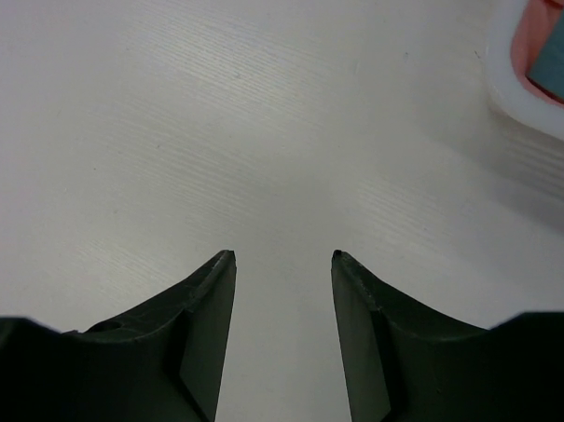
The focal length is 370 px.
- How far away from the viewer does the point at (561, 240) sit?
- Approx. 26.6 cm.
- How far away from the viewer does the point at (191, 319) sit?
- Approx. 8.3 cm.
- How far away from the viewer does the point at (115, 105) sit?
- Approx. 31.5 cm.
